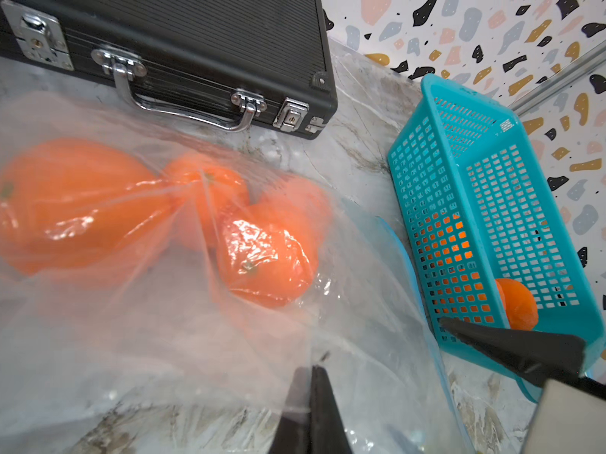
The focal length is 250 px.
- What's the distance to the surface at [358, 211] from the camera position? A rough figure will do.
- 13 in.
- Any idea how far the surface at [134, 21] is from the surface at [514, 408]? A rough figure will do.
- 24 in.
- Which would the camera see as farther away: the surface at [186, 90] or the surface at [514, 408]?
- The surface at [514, 408].
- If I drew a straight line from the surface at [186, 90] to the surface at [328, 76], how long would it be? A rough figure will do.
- 6 in.
